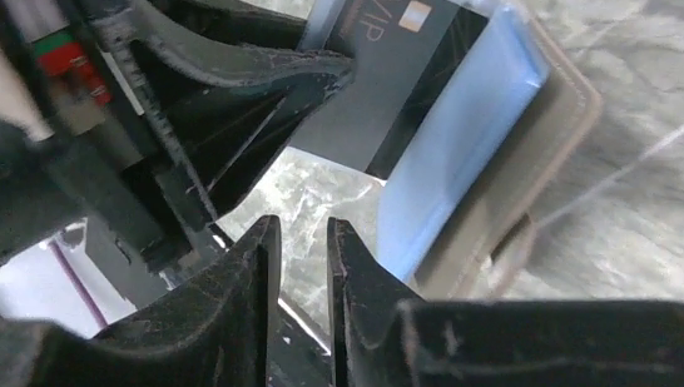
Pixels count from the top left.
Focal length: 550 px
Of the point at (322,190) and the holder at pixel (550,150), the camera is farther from the point at (322,190).
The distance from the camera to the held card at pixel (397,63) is 8.4 in.
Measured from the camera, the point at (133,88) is 4.9 in away.
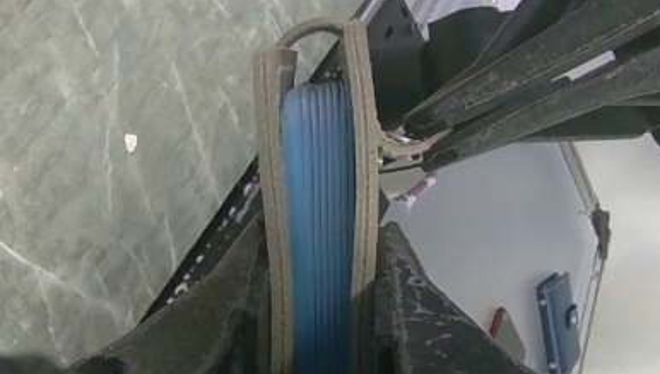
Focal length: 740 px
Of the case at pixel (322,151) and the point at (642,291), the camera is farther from the point at (642,291).
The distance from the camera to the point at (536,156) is 34.5 in.
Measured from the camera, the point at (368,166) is 4.3 in away.
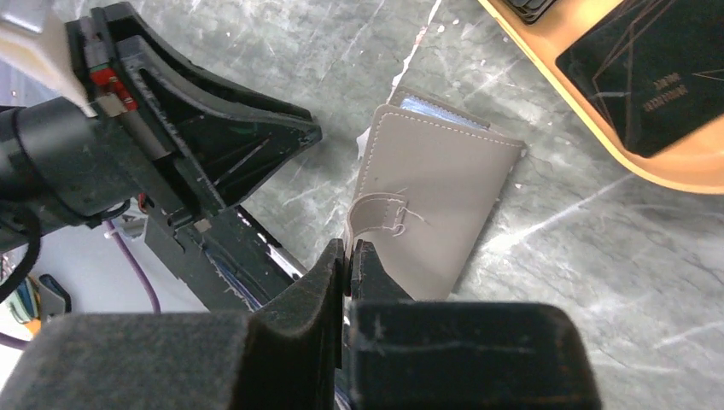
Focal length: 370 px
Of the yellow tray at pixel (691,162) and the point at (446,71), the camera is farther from the point at (446,71).
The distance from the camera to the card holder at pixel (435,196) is 7.7 in.
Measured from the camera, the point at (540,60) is 6.6 in away.
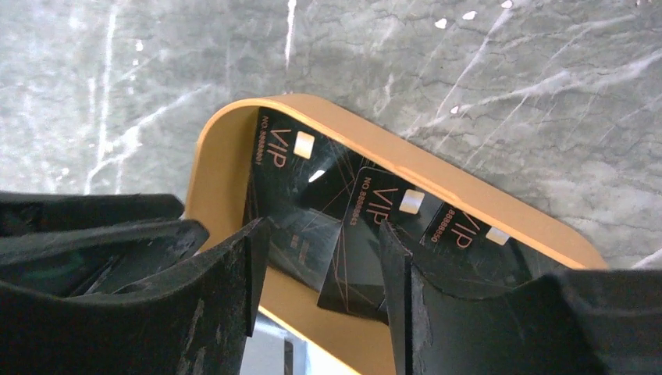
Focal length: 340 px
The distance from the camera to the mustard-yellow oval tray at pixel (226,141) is 6.2 in.
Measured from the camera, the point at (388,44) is 5.8 in away.
